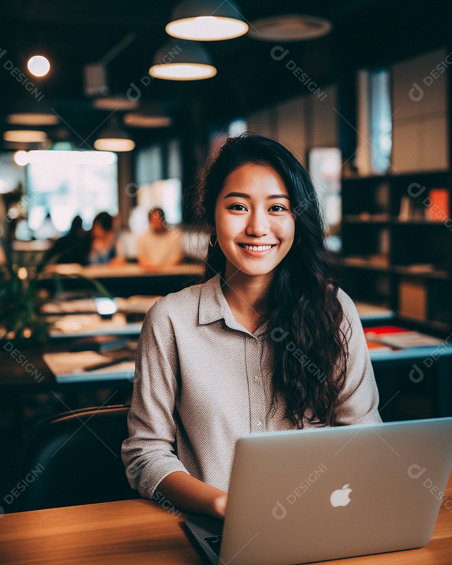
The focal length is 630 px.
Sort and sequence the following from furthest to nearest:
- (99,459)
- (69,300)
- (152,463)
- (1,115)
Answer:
(1,115)
(69,300)
(99,459)
(152,463)

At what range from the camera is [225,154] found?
1.61 meters

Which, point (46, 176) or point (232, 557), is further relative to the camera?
point (46, 176)

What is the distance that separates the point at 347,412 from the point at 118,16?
6.57 m

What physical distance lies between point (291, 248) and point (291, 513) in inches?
32.6

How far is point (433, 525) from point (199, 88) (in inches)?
370

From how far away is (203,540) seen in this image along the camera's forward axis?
3.59 feet

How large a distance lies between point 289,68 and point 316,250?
5.84 m

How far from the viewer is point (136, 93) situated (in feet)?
35.1

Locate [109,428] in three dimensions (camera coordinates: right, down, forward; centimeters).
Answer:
(-30, 37, 160)

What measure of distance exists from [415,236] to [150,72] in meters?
2.69

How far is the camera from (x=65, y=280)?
629 cm

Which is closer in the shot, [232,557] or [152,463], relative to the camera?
[232,557]

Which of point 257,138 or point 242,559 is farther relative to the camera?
point 257,138

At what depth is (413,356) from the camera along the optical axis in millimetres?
2754

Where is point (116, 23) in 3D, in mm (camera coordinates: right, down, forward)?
(-1255, -2982, 7219)

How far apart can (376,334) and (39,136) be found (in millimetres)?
6935

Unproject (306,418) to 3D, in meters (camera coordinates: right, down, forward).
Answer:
(0.20, 0.33, 1.52)

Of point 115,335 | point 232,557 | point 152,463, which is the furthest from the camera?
point 115,335

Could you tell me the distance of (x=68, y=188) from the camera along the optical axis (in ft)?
51.8

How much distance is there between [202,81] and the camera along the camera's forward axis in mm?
9578

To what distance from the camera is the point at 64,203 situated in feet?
51.9

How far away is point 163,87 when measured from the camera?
10.8 meters
